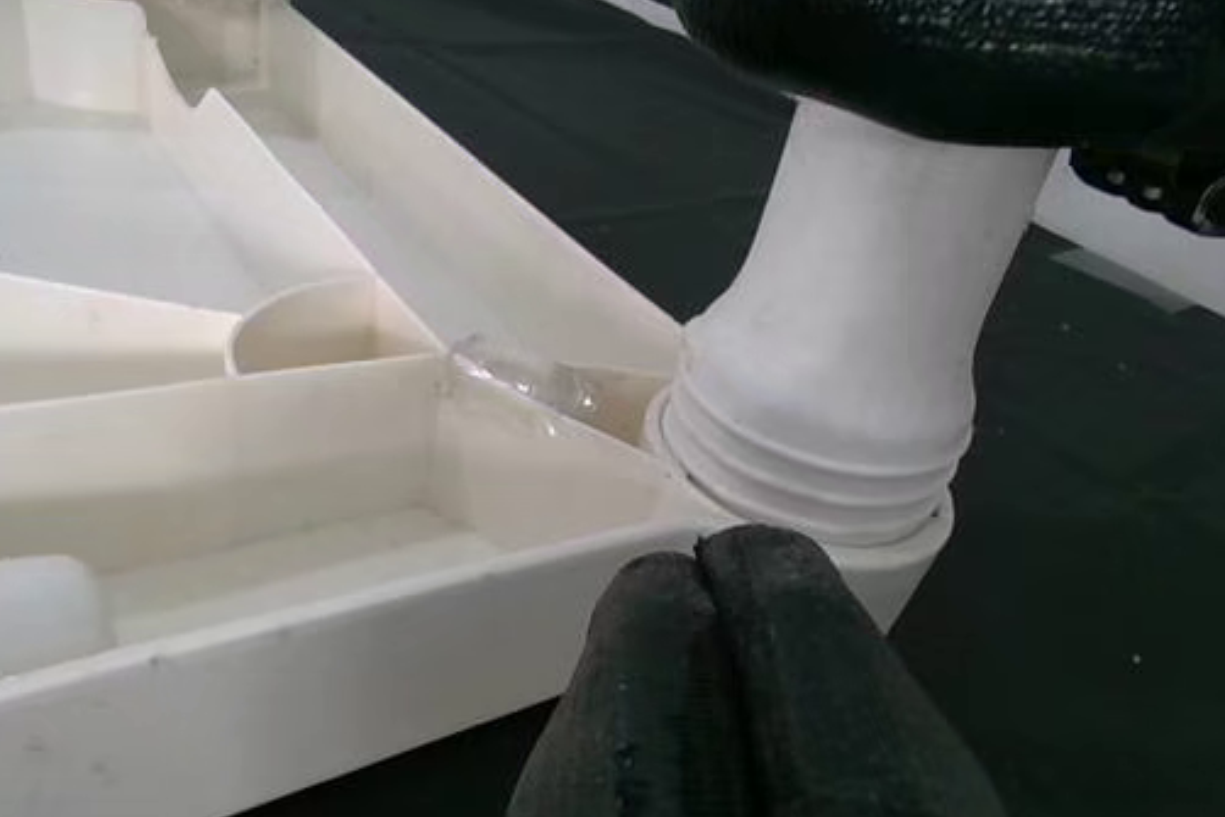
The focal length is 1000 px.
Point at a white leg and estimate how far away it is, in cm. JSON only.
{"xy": [821, 403], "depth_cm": 15.8}
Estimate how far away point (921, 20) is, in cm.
8.8
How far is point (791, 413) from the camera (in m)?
0.160
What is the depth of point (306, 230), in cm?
24.0
